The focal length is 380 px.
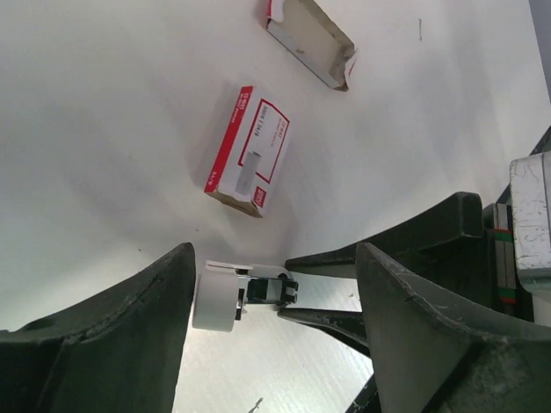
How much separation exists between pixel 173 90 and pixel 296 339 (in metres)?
0.172

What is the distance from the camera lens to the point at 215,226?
0.710ft

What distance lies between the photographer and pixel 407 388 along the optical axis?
0.298 ft

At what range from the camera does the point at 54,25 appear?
0.170 m

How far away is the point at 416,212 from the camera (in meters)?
0.338

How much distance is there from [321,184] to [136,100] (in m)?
0.133

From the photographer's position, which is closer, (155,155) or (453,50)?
(155,155)

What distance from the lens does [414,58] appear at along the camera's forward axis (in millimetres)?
345

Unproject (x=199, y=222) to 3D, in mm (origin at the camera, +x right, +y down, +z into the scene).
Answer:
(-42, 9, 210)

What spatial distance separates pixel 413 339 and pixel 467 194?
0.097 meters

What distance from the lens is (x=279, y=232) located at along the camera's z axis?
24.5 cm

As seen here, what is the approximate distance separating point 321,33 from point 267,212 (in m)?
0.130

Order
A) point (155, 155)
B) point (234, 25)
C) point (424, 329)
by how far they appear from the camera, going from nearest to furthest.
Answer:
point (424, 329)
point (155, 155)
point (234, 25)

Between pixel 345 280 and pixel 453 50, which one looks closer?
pixel 345 280

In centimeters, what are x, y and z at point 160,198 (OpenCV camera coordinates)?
(-6.0, -0.4, 19.7)

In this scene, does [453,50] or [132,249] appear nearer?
[132,249]

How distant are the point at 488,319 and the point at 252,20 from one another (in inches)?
8.66

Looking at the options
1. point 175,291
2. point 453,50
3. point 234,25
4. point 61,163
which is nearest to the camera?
point 175,291

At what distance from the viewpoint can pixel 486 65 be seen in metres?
0.436

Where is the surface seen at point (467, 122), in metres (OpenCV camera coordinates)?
(0.207, -0.090, 0.402)

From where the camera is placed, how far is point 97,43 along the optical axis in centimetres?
18.1

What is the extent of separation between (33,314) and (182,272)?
83 mm

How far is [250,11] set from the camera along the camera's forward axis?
0.772 ft
